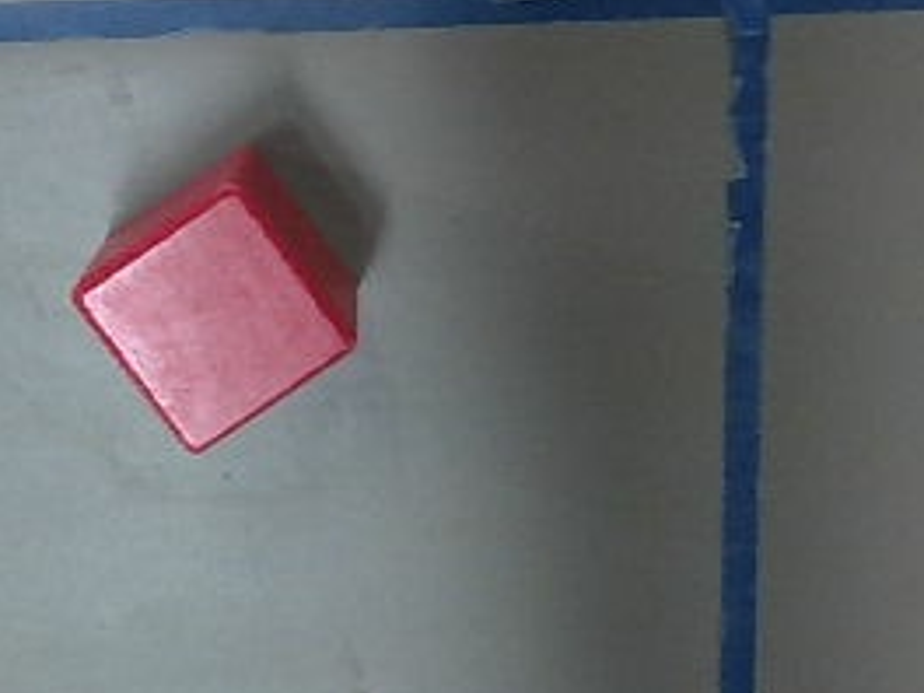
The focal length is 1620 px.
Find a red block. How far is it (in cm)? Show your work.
Pixel: (225, 302)
Endpoints: (154, 212), (291, 389)
Span in the image = sqrt((291 - 154)**2 + (389 - 212)**2) = 224 px
True span ~ 5.2 cm
Depth = focal length * true span / span in the image = 1620 * 5.2 / 224 = 37.6 cm
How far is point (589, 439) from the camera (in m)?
0.434
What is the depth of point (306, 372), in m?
0.379
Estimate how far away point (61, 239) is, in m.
0.421
